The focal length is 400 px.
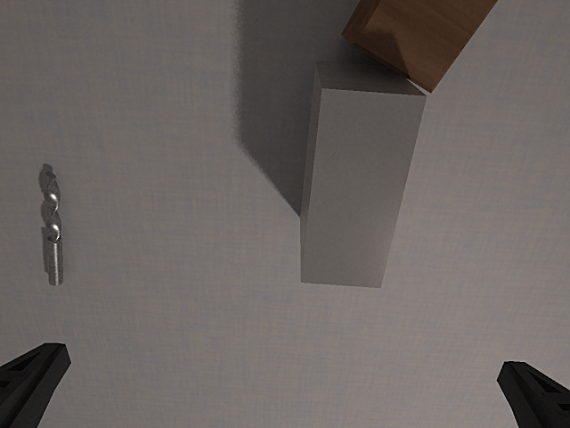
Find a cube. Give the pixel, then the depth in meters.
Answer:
(416,34), 0.133 meters

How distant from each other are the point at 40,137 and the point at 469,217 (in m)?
0.217

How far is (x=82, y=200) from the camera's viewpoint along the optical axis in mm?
208

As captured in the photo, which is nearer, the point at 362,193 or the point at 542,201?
the point at 362,193

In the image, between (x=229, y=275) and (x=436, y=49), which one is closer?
(x=436, y=49)

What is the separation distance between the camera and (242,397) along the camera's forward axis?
285mm

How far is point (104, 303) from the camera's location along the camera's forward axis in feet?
0.799

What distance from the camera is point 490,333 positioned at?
0.812 ft

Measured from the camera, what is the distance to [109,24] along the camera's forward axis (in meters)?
0.166

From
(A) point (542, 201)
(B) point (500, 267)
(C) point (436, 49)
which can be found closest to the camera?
(C) point (436, 49)

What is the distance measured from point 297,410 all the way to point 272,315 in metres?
0.095

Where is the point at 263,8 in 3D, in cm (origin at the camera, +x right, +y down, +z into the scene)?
(-0.9, -8.3, 16.1)

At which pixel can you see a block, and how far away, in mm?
[355, 171], 139 mm

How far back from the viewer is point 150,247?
0.727 ft

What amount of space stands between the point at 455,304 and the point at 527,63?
0.135m

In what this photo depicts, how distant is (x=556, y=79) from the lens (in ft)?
0.564

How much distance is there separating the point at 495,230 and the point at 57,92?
0.740 feet

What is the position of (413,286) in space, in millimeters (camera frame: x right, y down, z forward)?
(75, 42, 230)

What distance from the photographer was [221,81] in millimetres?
176
